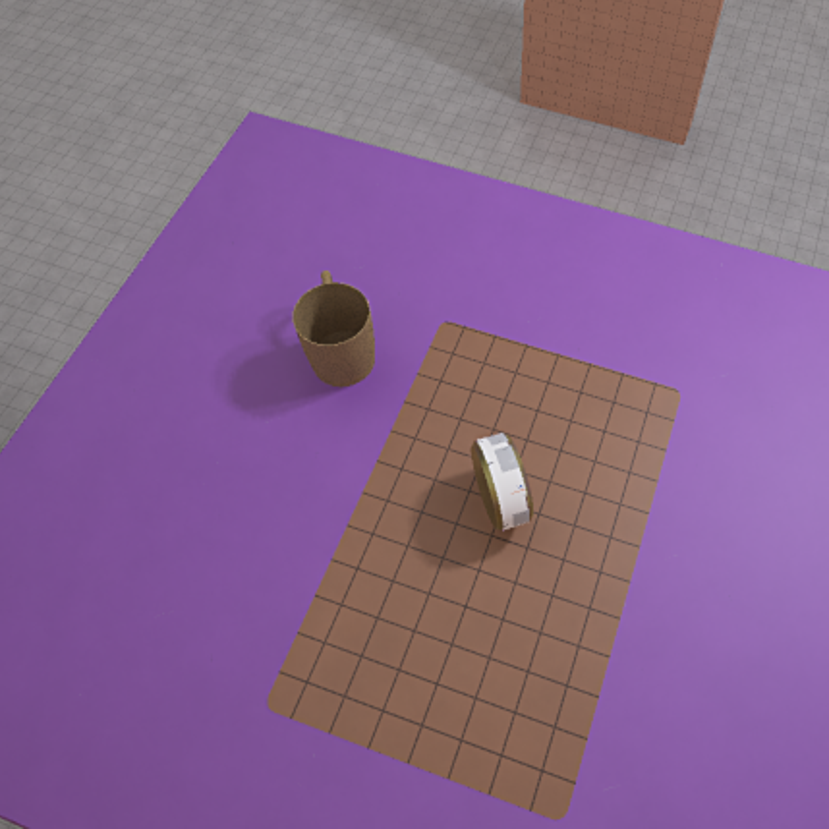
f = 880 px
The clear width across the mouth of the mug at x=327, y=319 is 72 mm.
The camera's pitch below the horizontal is 61°.
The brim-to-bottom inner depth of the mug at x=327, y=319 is 80 mm.
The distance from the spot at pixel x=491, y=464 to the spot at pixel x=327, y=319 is 263 mm.
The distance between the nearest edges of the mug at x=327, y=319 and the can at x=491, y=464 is 147 mm.
